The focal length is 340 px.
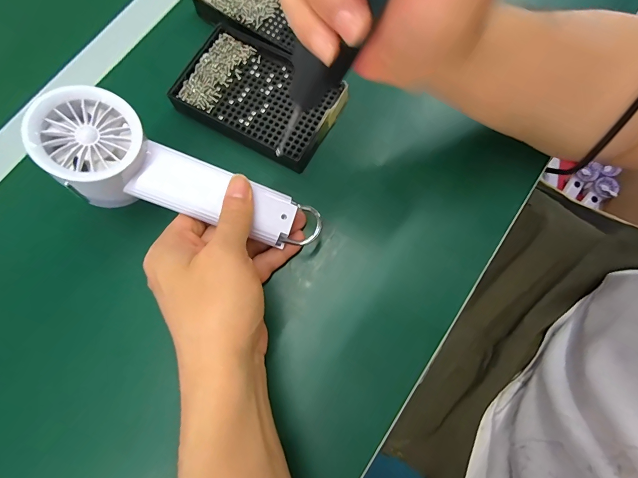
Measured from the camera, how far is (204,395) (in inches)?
7.42

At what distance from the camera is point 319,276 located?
281mm

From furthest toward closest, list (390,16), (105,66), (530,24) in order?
(105,66) → (530,24) → (390,16)

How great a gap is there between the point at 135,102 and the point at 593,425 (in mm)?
502

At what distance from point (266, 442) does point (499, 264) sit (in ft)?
1.190

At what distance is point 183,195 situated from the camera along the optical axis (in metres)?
0.236

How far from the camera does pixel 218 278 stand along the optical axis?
0.637 feet

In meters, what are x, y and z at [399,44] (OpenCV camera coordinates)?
(0.036, -0.087, 0.150)

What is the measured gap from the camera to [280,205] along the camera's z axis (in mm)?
252

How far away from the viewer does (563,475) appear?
264 millimetres

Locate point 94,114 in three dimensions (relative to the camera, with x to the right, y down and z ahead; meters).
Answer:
(-0.146, -0.081, 0.219)

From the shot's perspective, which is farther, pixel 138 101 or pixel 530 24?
pixel 138 101

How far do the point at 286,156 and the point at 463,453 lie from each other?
0.381 metres

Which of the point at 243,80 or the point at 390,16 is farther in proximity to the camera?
the point at 243,80

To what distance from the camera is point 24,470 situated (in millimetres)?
323

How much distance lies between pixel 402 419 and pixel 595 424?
18.6 cm

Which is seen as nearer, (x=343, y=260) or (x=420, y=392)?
(x=343, y=260)

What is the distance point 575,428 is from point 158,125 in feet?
1.556

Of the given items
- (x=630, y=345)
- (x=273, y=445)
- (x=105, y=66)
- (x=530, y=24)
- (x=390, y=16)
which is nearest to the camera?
(x=390, y=16)

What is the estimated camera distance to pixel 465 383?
39.9cm

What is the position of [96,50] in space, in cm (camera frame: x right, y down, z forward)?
(-21.4, -18.1, 32.3)

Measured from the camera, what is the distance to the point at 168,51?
34.8 centimetres
